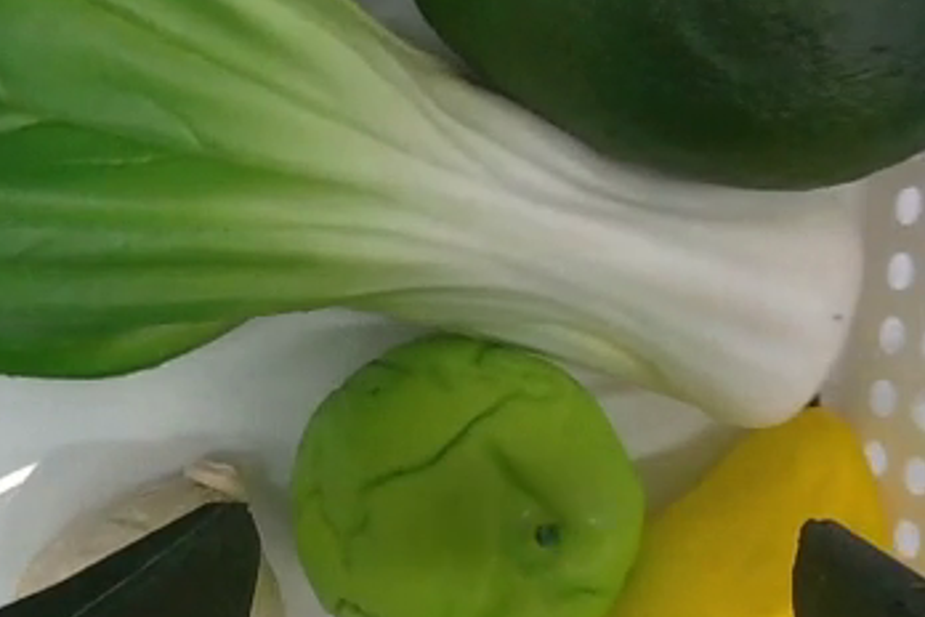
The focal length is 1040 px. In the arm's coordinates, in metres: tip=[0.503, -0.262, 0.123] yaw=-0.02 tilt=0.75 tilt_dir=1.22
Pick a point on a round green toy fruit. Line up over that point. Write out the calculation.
Round green toy fruit: at (466, 488)
Where the gripper would land: (472, 496)
Gap right in the image ≈ -0.001 m
Gap up in the image ≈ 0.001 m
Image right, in the arm's axes = (cos(yaw), sin(yaw)) = (cos(-0.02), sin(-0.02)) = (1.000, -0.020)
Image up, in the arm's axes = (-sin(yaw), cos(yaw)) = (0.020, 1.000)
Move = gap right × image right + gap up × image up = -0.001 × (1.000, -0.020) + 0.001 × (0.020, 1.000) = (-0.001, 0.001) m
Goal = tip + move = (0.503, -0.262) + (-0.001, 0.001) = (0.502, -0.261) m
Length of the move = √((-0.001)² + 0.001²) = 0.001 m
Lined up before moving (within 0.02 m)? 0.001 < 0.02, so yes
